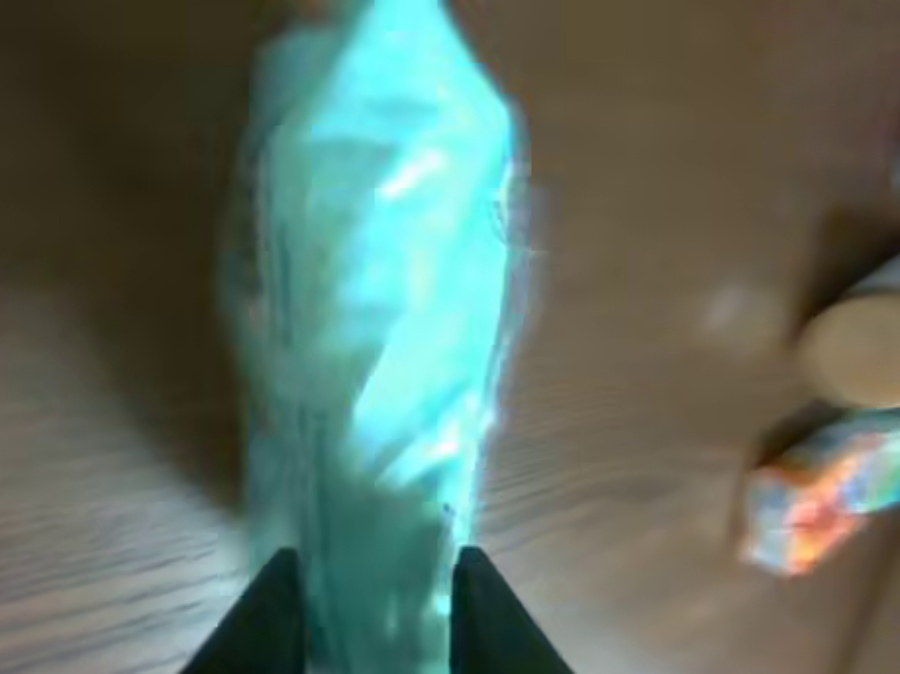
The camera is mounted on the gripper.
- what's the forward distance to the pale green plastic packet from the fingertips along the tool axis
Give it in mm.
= 17
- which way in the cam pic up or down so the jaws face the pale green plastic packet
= up
